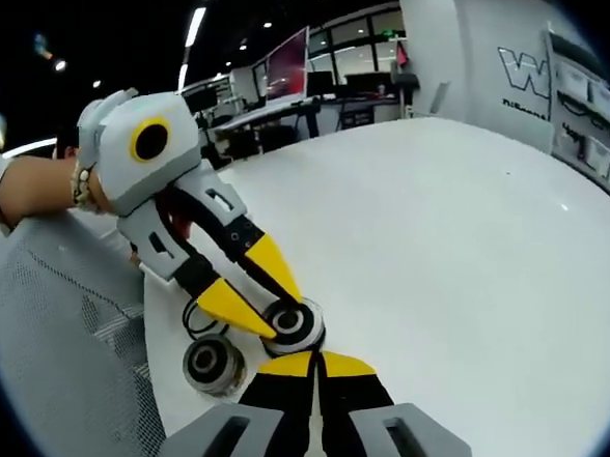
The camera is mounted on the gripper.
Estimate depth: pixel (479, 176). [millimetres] I'd say 278 mm.
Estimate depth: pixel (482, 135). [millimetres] I'd say 533 mm.
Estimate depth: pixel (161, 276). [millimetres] I'd say 109 mm.
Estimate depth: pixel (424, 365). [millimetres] I'd say 99 mm.
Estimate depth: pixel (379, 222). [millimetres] I'd say 222 mm.
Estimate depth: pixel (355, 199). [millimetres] I'd say 269 mm.
